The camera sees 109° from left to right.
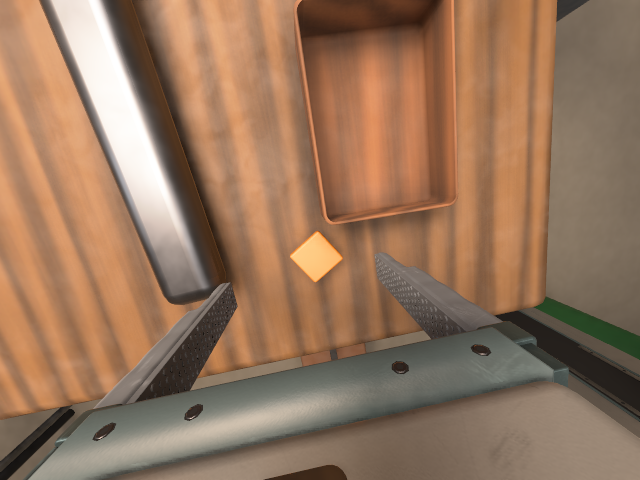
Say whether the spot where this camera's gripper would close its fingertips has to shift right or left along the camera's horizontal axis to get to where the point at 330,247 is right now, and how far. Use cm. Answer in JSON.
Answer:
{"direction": "right", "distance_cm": 2.4}

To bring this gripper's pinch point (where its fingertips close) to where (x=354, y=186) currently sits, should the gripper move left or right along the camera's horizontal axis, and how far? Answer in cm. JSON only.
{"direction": "right", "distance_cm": 5.1}

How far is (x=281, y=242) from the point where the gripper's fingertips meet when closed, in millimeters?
74

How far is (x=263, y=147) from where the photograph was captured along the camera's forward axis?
0.789 feet

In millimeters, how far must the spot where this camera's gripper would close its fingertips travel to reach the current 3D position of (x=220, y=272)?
97

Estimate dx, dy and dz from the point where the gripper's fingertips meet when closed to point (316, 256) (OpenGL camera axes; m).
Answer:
(0.009, 0.017, -0.054)

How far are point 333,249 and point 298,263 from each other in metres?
0.043

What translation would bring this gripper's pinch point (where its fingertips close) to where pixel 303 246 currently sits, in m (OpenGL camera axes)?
(-0.006, 0.029, -0.051)

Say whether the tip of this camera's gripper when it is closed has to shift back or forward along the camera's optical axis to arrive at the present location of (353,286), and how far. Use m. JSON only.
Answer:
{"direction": "forward", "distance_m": 0.076}

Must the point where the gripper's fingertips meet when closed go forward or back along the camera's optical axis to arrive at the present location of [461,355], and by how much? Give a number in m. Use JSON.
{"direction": "back", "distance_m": 0.140}

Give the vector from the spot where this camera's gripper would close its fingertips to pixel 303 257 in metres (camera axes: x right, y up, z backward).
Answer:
(-0.006, 0.016, -0.053)

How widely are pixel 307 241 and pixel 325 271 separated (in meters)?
0.041

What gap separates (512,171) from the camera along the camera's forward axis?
0.267 m

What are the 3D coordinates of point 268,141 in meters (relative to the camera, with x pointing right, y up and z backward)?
(-0.054, 0.104, -0.240)

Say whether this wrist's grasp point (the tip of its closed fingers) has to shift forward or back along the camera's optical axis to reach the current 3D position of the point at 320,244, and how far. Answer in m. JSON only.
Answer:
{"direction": "forward", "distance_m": 0.052}

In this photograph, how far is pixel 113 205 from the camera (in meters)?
0.241

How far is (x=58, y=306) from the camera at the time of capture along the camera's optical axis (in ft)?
0.846

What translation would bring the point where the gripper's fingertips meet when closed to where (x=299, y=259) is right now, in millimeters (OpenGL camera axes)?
(-11, 14, -53)

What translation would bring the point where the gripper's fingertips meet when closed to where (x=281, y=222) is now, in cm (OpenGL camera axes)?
(-3.1, 5.6, -5.3)

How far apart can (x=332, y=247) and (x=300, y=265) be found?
0.042 m
